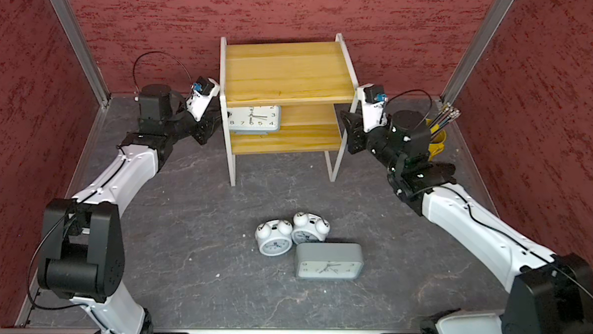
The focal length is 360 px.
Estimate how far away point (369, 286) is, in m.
0.849
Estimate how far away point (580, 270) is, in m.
0.431
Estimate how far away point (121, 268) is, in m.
0.512
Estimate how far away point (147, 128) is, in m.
0.712
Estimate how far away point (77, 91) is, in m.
1.113
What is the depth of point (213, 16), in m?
1.025
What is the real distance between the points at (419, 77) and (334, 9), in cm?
41.8
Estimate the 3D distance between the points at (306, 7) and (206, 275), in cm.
74.8
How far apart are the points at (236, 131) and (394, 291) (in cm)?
53.5
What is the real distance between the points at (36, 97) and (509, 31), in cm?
125.7
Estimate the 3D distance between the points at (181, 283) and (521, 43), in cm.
104.3
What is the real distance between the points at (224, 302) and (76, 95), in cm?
74.7
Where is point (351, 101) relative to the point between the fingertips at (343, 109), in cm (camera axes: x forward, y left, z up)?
-5.0, -0.8, 1.4
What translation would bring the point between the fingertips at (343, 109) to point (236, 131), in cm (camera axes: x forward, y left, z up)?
10.1, 24.9, -5.0
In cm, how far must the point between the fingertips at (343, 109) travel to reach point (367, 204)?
31.3
